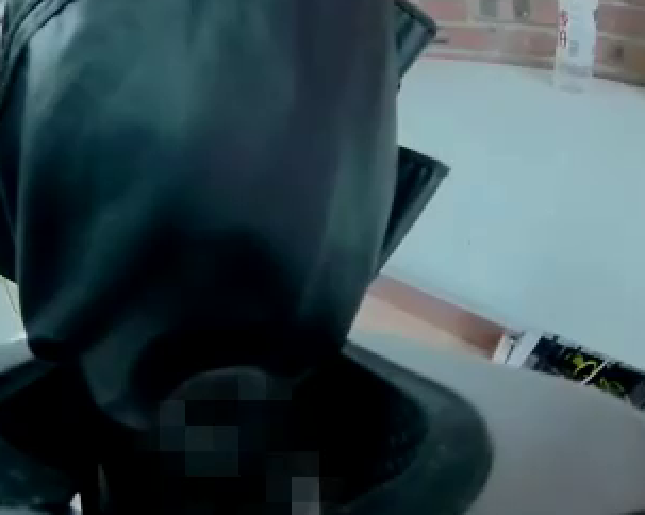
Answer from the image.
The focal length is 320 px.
**What's the depth of the spot at pixel [252, 226] in this frame in centimetres?**
6.6 cm.

**What's the depth of the spot at pixel [505, 86] in this frame in centimetres?**
49.9 cm.

**What's the depth of the spot at pixel [147, 339] in this frame in centimetres?**
6.9 cm.

**What's the depth of the spot at pixel [24, 58] in this frame in centimetres?**
3.7 cm.

**What's the depth of the spot at pixel [154, 198] in this frame in centimetres?**
5.6 cm.

**What's the depth of the spot at pixel [88, 264] in this frame in centimetres?**
5.8 cm.

**If I drew a straight line from the spot at pixel [147, 339] to the spot at pixel [505, 86], how long would it be in centimetres?**
About 63.2 cm, straight-line.

